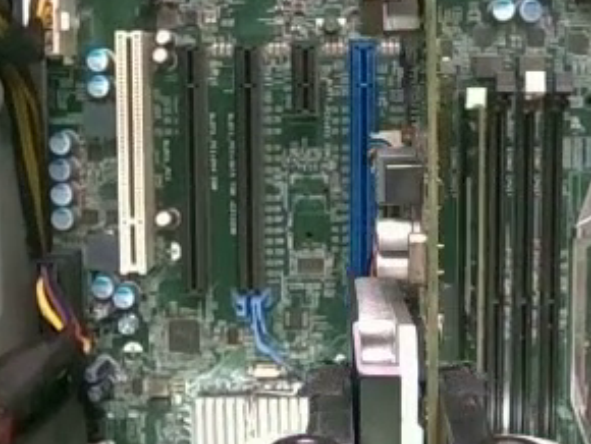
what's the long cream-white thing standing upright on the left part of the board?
it's an expansion card slot.
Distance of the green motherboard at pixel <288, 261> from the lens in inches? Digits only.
11.9
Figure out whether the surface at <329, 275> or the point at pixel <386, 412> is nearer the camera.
point at pixel <386, 412>
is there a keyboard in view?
no, there isn't
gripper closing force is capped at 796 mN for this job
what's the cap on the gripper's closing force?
796 mN
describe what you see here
this is a close view of the inside of a computer, with a green circuit board full of slots and small components. there are white, black and blue expansion slots, long memory slots on the right, and dark cables on the left. part of the gripper seems to block the view near the bottom.
